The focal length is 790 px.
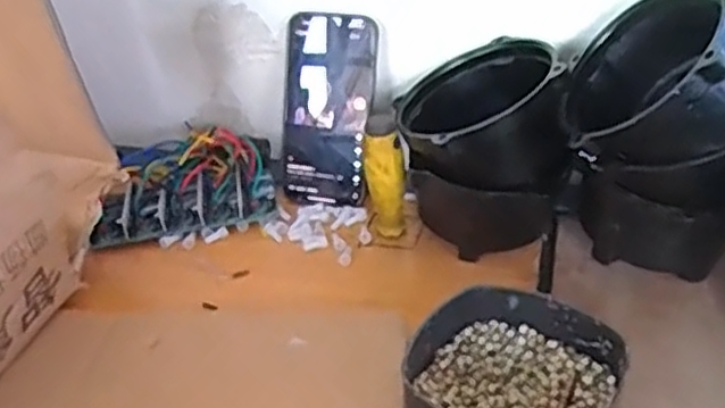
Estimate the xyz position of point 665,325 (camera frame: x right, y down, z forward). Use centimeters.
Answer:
(21.6, 8.7, 56.9)

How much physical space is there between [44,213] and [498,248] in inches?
13.15

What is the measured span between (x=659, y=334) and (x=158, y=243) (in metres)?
0.401

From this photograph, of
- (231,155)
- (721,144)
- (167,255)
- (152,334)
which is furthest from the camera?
(231,155)

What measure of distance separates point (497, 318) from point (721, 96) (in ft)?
0.640

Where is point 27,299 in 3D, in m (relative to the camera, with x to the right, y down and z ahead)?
(-0.229, 0.065, 0.535)

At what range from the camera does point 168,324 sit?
0.571m

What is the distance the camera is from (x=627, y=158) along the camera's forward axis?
52.5 cm

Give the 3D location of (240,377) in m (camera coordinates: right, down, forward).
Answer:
(-0.080, 0.114, 0.513)

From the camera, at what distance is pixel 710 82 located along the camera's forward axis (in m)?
0.476

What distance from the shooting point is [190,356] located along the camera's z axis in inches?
21.14

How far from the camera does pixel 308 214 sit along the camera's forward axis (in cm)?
68.8

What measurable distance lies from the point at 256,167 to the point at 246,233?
7.0 centimetres

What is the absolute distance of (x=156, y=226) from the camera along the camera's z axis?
68.0cm

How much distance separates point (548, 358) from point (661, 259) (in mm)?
129

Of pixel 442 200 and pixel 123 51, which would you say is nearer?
pixel 442 200

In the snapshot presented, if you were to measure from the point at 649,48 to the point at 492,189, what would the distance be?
0.156 metres

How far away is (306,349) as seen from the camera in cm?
53.6

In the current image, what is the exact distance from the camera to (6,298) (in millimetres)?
503

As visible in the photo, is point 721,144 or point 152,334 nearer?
point 721,144

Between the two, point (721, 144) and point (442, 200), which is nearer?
point (721, 144)

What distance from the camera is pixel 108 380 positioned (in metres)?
0.524

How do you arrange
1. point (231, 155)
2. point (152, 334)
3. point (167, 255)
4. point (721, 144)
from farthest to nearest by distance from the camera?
point (231, 155), point (167, 255), point (152, 334), point (721, 144)
